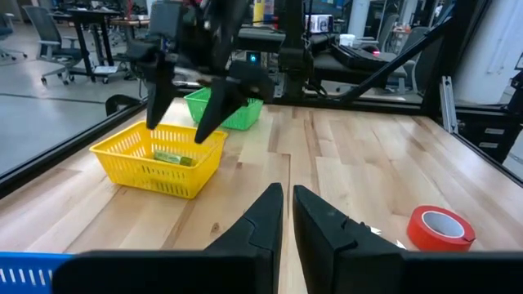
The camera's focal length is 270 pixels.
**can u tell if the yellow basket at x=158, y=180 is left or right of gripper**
Going by the photo, left.

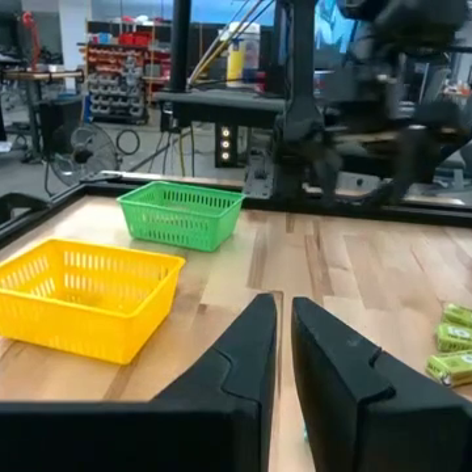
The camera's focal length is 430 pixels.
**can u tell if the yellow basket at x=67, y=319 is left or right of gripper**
Going by the photo, left.

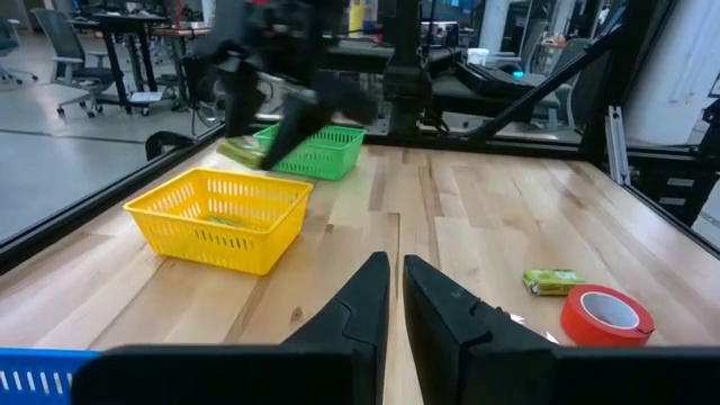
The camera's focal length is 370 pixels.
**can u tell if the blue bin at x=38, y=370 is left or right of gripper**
Going by the photo, left.

